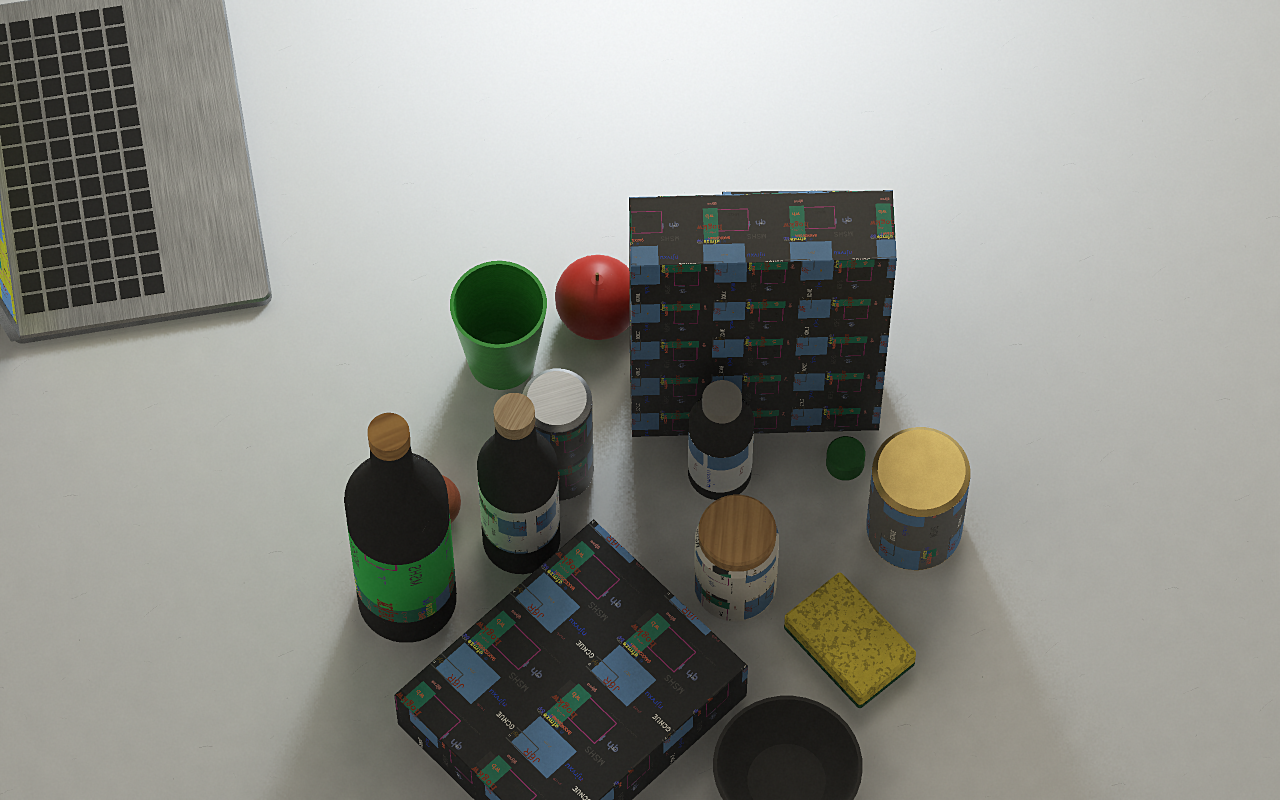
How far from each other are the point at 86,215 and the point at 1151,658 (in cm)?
90.8

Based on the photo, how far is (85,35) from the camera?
12.771ft

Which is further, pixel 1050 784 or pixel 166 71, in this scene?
pixel 166 71

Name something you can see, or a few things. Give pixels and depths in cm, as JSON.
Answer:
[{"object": "can", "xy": [917, 498], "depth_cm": 361.2}, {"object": "box", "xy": [573, 683], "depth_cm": 360.0}]

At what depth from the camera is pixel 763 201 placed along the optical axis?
351.0 centimetres

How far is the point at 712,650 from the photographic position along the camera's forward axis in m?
3.611

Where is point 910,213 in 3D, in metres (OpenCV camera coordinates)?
(0.215, -0.148, 3.838)

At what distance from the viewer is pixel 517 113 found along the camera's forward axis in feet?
12.718

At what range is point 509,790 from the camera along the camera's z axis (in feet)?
11.693

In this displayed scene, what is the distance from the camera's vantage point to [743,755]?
3.632m

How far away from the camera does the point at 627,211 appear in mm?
3839

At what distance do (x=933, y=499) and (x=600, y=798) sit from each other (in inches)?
13.21

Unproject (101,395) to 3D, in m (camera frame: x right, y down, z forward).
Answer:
(-0.421, -0.004, 3.770)

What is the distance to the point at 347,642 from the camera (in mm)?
3681

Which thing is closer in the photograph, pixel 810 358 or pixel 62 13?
pixel 810 358

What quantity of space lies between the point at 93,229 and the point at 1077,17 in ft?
2.664

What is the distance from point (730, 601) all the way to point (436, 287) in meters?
0.370
